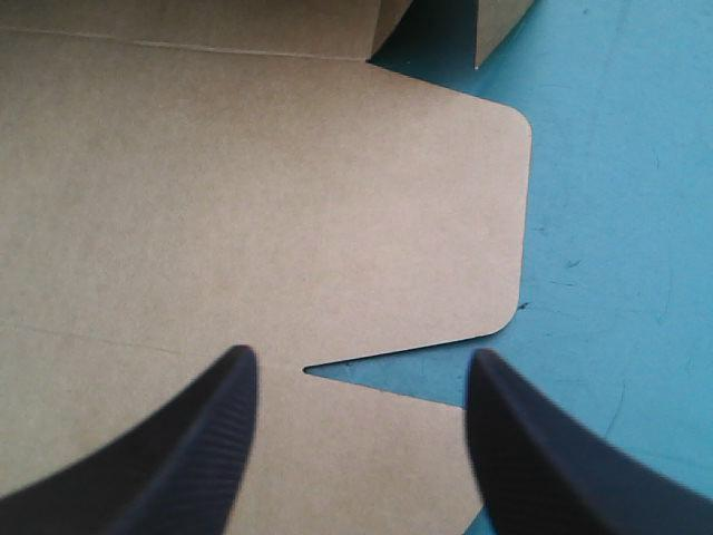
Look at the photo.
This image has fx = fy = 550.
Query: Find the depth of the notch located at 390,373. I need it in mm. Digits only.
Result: 260
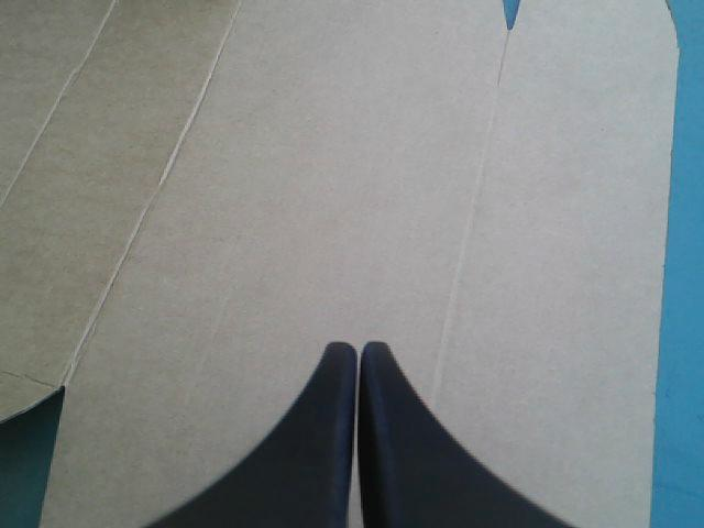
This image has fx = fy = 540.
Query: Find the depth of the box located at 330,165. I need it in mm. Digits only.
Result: 320
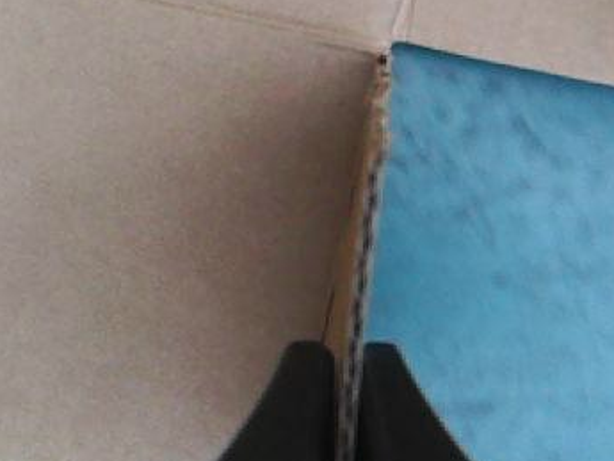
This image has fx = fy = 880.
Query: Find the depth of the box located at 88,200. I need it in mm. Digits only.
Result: 179
